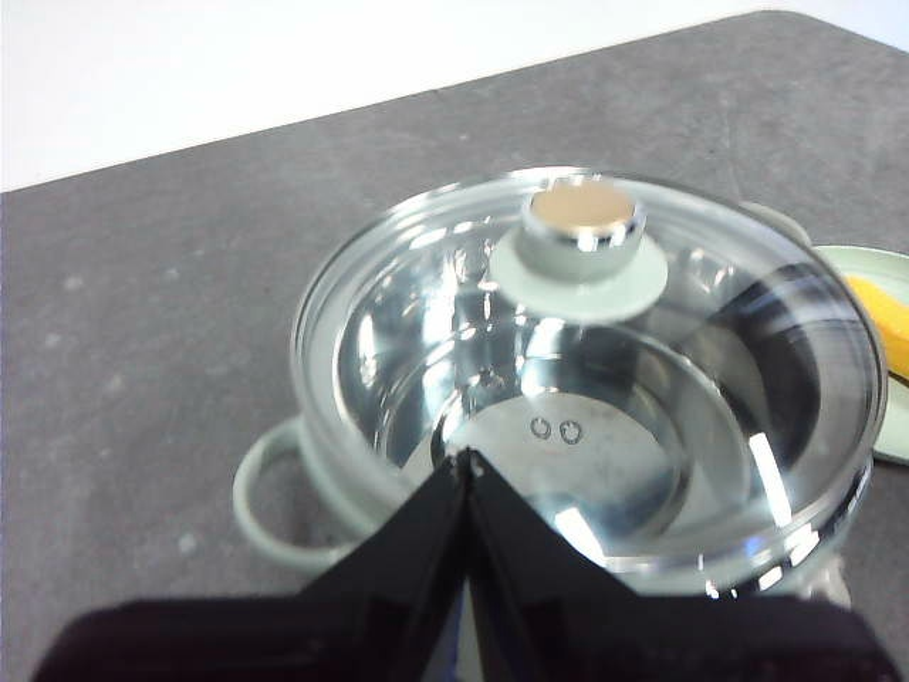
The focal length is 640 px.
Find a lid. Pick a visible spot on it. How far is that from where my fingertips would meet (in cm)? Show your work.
Where the fingertips would meet: at (464, 472), depth: about 13.3 cm
Lid: at (658, 363), depth: about 37.7 cm
Forward = object depth - fingertip depth = 37.7 - 13.3 = 24.4 cm
Right of the fingertips: about 11.3 cm
Down from the fingertips: about -1.5 cm
Total distance = sqrt(forward^2 + right^2 + down^2) = sqrt(24.4^2 + 11.3^2 + (-1.5)^2) = 26.9 cm
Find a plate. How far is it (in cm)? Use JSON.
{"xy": [885, 269], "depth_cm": 49.2}
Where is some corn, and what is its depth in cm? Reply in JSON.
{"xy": [888, 313], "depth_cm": 42.8}
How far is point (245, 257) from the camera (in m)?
0.563
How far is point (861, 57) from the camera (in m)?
0.843
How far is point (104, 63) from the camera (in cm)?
63.1
